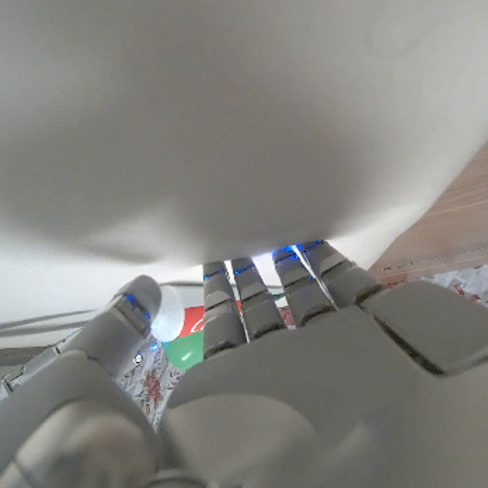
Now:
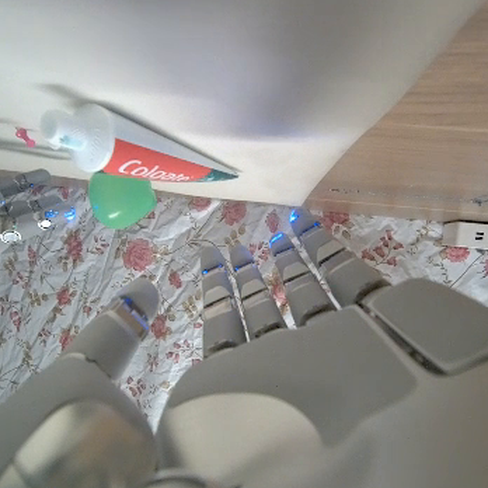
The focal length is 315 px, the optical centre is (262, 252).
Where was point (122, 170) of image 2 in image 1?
[193, 330]
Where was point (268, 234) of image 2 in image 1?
hidden
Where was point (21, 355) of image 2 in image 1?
out of view
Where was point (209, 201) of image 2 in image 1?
hidden
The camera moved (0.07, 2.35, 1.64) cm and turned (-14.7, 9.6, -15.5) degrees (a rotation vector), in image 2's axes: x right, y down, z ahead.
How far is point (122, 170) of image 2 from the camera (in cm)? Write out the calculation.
In image 1: (193, 330)
Lens distortion: small, but non-square pixels can throw off triangulation
Depth by eye: about 21.0 cm
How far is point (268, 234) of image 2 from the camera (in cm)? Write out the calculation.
In image 1: hidden, so can't triangulate
Depth by eye: about 73.1 cm
